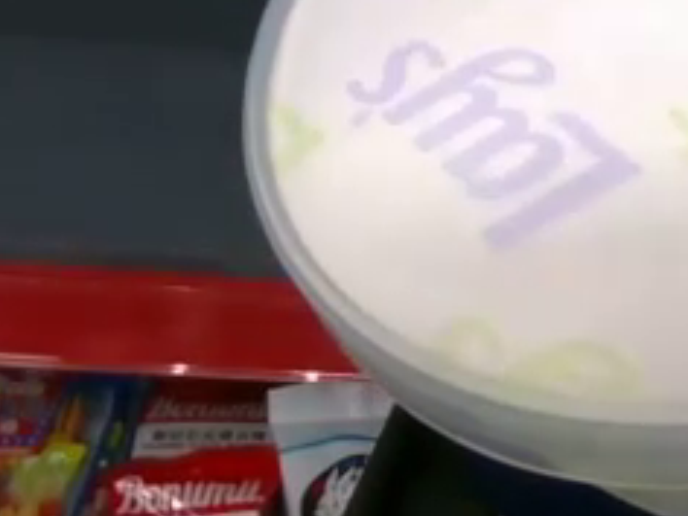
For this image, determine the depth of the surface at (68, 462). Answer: 77.5 cm
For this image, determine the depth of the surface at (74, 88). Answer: 47.9 cm
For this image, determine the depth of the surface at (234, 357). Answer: 38.9 cm
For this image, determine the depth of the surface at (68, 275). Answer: 38.8 cm
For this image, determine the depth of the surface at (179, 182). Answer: 42.6 cm
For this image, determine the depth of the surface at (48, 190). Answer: 42.5 cm
